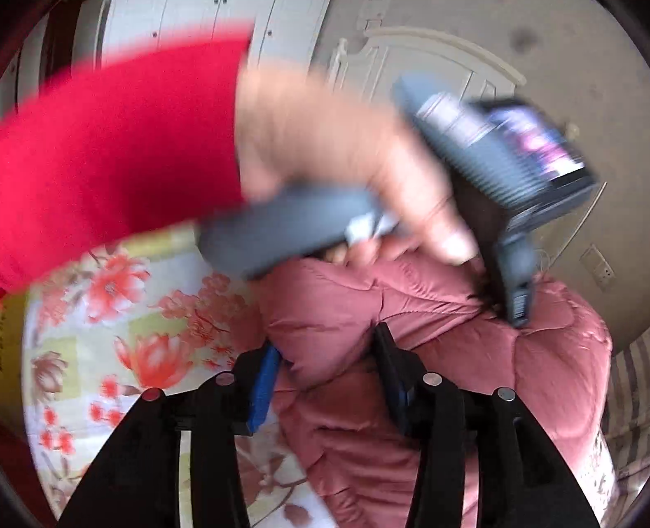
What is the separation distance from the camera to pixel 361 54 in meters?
1.170

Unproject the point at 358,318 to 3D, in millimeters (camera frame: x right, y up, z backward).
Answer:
(16, -26, -120)

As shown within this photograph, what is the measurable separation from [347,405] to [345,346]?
28 millimetres

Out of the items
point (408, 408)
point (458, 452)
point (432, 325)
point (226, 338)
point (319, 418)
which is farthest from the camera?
point (226, 338)

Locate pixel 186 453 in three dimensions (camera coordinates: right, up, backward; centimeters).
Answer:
(-8.0, -10.8, -9.8)

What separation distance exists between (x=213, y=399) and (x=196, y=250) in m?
0.199

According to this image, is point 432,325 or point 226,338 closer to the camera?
point 432,325

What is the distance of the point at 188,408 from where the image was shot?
6.8 cm

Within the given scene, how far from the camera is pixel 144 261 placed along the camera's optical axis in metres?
0.208

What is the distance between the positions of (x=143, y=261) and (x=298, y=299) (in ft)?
0.641

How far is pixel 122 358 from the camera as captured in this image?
0.141 metres

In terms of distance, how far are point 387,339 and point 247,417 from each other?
0.070 metres

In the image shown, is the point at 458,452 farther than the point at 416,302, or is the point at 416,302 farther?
the point at 416,302

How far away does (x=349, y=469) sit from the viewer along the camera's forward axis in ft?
0.266

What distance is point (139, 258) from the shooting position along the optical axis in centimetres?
20.8

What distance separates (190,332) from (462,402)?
0.615 feet

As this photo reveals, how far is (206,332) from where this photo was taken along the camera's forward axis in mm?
180

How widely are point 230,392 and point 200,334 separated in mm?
125

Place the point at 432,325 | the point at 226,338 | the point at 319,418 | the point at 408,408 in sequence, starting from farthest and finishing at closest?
the point at 226,338
the point at 432,325
the point at 319,418
the point at 408,408

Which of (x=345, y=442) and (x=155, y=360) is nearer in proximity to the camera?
(x=345, y=442)

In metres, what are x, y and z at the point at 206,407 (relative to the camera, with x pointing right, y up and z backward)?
(-0.037, -0.044, -0.063)

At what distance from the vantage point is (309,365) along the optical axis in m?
0.109

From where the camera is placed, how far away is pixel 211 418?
5.9cm
